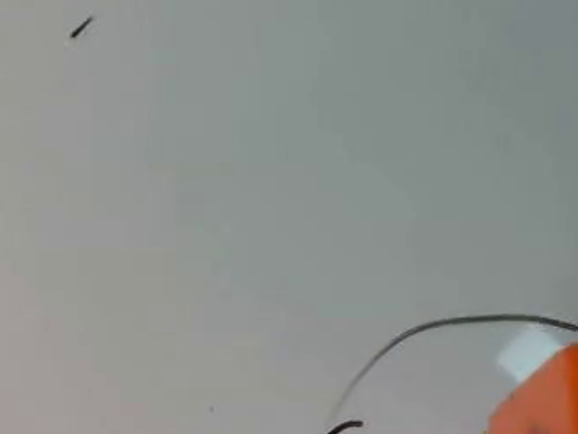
Give me the range from the camera to pixel column 157, row 193. Give it in meters. Answer in a sentence. -> It's 0.273m away.
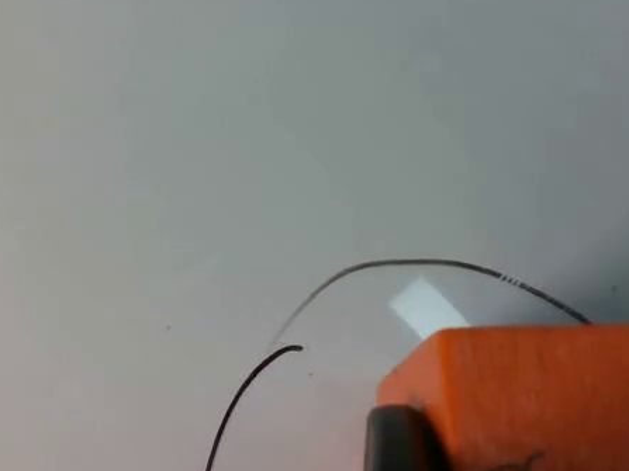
Give me the range from the camera to pixel column 390, row 38. Give it in meters. Answer in a sentence. -> It's 0.251m away.
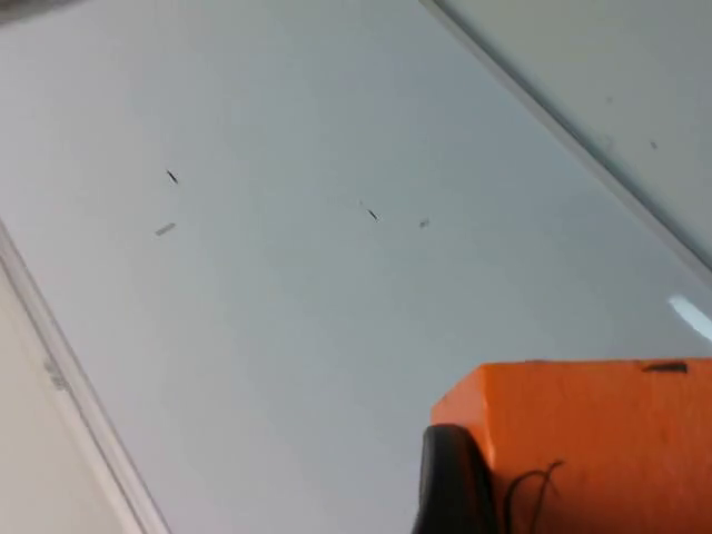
Give me the range from the camera to pixel column 428, row 170. Give it in meters. Answer in a sentence. -> It's 0.496m away.
